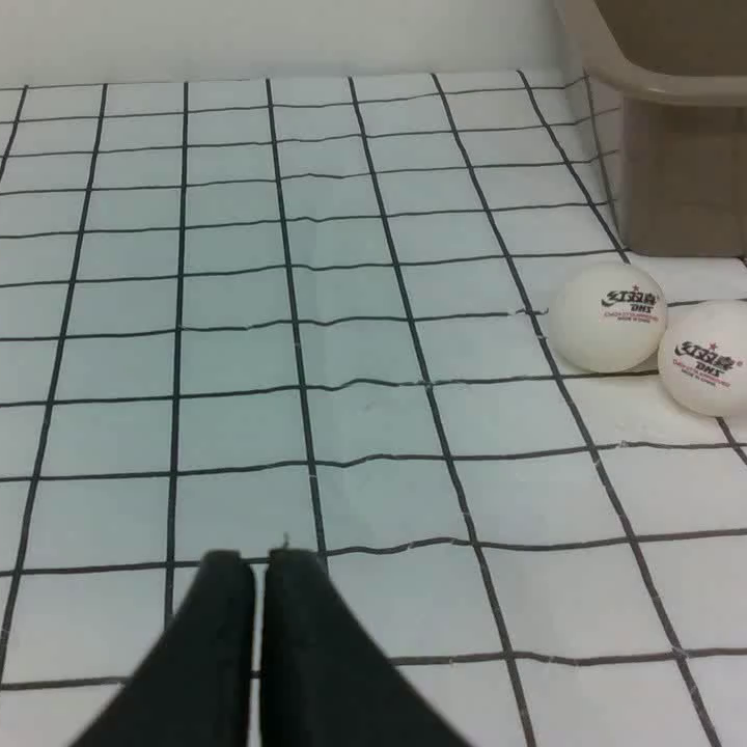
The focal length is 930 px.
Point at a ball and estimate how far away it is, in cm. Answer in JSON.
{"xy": [609, 307], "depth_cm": 32.3}
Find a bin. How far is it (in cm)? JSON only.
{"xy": [734, 91], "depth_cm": 32.5}
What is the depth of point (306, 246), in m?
0.417
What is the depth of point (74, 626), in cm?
27.0
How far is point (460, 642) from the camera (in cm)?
26.1
